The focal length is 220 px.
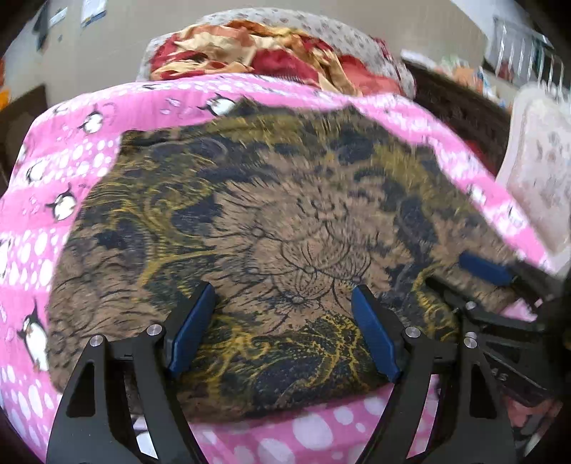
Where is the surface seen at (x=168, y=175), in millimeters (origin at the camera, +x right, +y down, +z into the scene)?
(-94, -47, 158)

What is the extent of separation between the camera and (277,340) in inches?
3.56

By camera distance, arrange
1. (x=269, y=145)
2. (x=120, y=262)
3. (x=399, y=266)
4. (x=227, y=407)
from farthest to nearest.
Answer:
1. (x=269, y=145)
2. (x=399, y=266)
3. (x=120, y=262)
4. (x=227, y=407)

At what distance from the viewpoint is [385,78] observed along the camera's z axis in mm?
739

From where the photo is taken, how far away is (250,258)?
0.13 m

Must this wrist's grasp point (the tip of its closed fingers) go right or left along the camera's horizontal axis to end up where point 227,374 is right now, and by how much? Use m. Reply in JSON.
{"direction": "left", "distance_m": 0.023}

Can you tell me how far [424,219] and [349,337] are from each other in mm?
144

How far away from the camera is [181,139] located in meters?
0.20

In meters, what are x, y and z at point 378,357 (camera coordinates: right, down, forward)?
(0.039, 0.051, 0.073)

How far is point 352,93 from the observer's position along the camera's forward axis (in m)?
0.69

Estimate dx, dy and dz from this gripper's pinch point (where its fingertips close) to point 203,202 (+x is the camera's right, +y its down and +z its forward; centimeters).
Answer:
(-5.6, -5.6, 1.4)

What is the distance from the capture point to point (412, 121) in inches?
14.93

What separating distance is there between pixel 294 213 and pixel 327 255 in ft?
0.12

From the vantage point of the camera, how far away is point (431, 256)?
0.15m

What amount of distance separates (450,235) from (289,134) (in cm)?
19.5

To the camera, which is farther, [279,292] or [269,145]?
[269,145]

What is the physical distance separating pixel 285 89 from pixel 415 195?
29.5 centimetres

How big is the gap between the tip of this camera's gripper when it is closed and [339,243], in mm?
48

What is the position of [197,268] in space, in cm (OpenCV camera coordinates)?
(-4.9, 2.0, 11.7)

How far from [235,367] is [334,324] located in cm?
5.2

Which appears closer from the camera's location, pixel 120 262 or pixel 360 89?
pixel 120 262

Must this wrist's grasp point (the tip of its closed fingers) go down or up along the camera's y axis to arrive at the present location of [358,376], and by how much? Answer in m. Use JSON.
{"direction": "down", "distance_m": 0.031}

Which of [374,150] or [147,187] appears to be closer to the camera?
[147,187]

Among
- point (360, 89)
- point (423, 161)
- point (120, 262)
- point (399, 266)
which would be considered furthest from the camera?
point (360, 89)

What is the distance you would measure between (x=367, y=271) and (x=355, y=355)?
5.8cm

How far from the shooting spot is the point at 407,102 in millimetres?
444

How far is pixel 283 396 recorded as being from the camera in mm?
72
